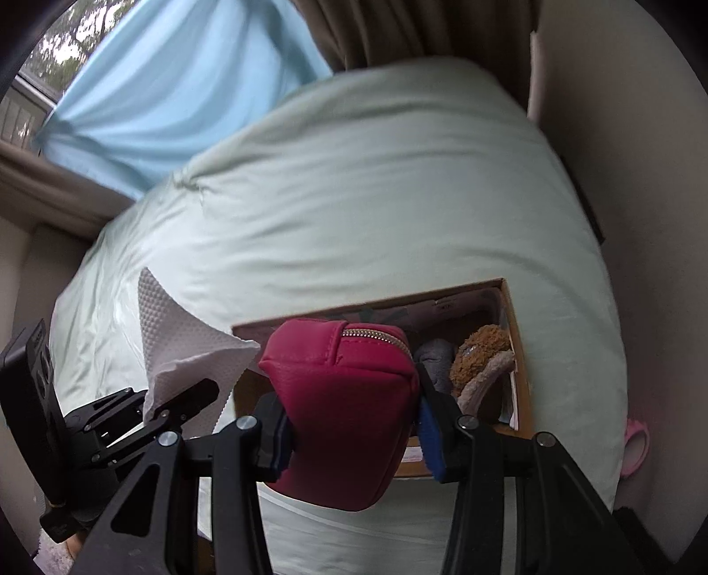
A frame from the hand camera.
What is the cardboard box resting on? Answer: The bed
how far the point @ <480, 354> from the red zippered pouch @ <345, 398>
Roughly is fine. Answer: 16 centimetres
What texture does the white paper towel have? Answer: It has a dimpled, embossed texture.
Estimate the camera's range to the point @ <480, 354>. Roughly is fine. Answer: 20 centimetres
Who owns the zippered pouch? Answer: The photo can't tell us who owns it.
